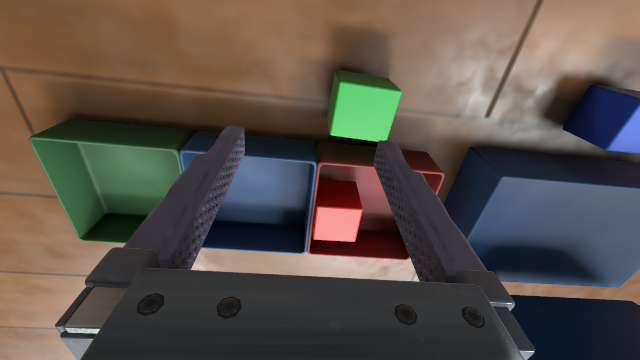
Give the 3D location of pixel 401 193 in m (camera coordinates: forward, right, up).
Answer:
(0.123, 0.037, -0.006)

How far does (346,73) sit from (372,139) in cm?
6.1

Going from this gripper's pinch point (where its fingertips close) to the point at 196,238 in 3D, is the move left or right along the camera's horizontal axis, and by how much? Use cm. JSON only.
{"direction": "left", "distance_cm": 3.8}

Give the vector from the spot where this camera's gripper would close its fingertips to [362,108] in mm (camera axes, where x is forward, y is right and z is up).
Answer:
(47, 39, 36)

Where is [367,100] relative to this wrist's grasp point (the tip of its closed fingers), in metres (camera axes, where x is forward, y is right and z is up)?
(0.044, 0.042, 0.041)

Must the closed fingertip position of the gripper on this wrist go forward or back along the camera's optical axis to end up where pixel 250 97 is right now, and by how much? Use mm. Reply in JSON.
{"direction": "forward", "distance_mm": 85}

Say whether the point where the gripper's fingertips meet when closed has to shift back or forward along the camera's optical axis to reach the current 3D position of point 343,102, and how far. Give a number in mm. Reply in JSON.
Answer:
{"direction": "forward", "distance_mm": 44}

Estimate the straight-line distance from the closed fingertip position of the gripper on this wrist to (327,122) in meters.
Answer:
0.106

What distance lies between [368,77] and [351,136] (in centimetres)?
5.4

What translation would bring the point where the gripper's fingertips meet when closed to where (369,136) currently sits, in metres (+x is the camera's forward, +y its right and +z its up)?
(0.060, 0.047, 0.016)

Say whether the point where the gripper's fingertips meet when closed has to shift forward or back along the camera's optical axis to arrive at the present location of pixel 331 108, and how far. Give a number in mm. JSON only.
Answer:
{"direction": "forward", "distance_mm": 66}

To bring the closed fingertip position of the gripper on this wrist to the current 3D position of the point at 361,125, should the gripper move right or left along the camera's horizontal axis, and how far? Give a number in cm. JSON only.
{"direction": "right", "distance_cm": 3.9}

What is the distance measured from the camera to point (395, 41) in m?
0.229

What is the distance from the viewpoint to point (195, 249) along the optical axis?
94mm

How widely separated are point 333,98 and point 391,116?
0.050 m

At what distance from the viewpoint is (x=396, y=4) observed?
21.5 cm

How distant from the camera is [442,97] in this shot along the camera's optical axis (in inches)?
10.07

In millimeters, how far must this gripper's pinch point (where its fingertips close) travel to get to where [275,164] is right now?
127

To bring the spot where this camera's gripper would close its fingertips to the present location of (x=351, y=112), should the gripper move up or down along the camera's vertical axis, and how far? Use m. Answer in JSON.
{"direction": "up", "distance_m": 0.033}

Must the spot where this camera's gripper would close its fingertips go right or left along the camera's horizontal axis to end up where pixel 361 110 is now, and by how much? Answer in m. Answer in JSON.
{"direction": "right", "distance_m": 0.038}
